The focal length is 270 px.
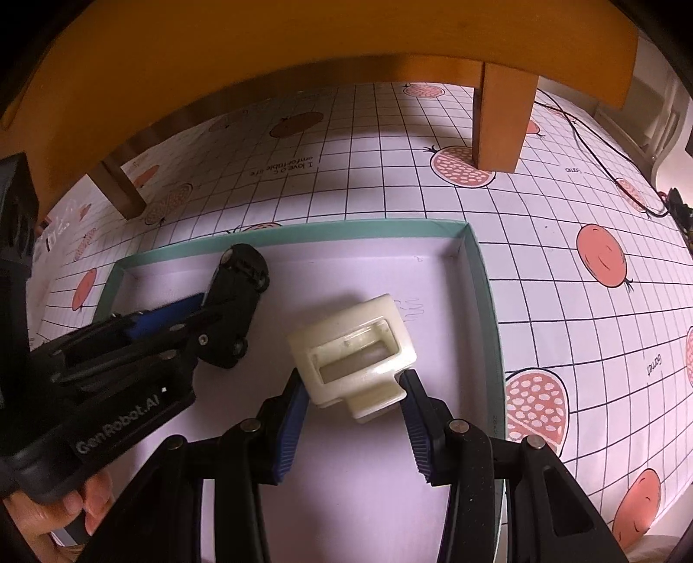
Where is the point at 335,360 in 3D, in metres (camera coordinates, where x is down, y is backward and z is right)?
(0.025, -0.111, -0.006)

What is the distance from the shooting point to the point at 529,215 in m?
0.16

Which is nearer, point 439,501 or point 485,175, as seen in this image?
point 439,501

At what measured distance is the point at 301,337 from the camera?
107 mm

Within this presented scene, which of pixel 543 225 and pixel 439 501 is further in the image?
pixel 543 225

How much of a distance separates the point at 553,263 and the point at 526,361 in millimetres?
77

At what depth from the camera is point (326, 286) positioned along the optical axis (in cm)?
15.8

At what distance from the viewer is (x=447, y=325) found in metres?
0.14

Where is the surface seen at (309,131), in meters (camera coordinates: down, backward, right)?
(-0.195, -0.257, -0.047)

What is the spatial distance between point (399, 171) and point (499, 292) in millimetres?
129

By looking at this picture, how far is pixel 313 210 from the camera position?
0.632 ft

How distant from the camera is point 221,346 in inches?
5.13

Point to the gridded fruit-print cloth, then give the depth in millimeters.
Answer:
(562,194), 171 millimeters

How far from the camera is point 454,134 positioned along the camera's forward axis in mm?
224

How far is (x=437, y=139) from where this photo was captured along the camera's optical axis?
220 mm

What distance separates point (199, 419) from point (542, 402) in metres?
0.20

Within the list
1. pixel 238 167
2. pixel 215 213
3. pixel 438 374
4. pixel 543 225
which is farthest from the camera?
pixel 238 167

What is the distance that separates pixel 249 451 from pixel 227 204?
22.0 cm
